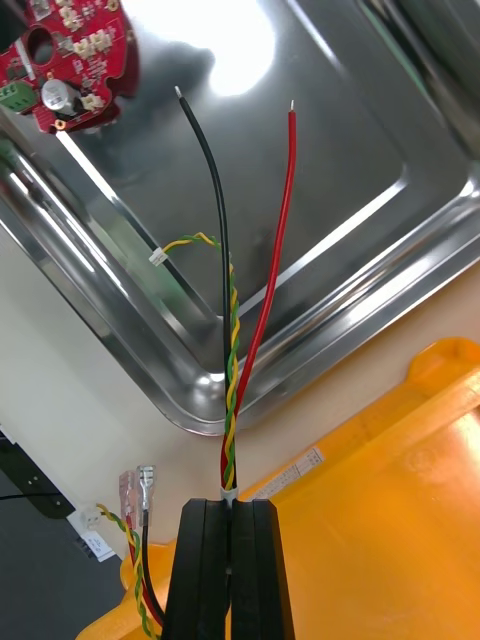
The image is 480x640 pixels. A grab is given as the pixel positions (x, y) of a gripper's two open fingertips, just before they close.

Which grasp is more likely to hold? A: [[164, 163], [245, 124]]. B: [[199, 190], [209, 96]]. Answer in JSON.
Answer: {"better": "A", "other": "slips"}

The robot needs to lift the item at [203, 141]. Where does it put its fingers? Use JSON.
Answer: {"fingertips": [[184, 161], [229, 140]]}

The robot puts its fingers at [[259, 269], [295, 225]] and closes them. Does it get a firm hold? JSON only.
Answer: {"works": false, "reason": "finger_hits_object"}

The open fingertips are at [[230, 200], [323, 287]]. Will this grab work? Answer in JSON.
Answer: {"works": false, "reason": "blocked"}

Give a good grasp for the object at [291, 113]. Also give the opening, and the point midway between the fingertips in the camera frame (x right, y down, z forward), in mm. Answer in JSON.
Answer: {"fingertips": [[259, 200], [308, 207]], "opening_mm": 26, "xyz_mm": [28, -62, 210]}

